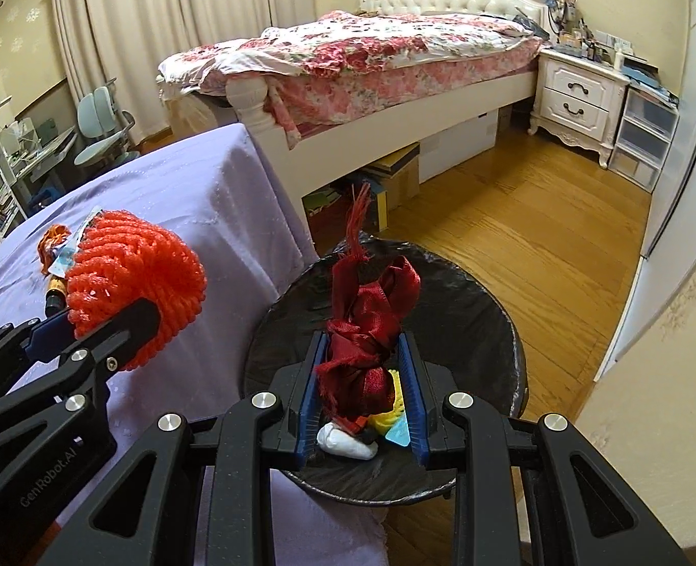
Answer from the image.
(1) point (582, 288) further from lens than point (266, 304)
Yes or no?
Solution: yes
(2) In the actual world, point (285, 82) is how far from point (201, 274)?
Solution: 63.9 cm
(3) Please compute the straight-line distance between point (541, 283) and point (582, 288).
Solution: 15.3 cm
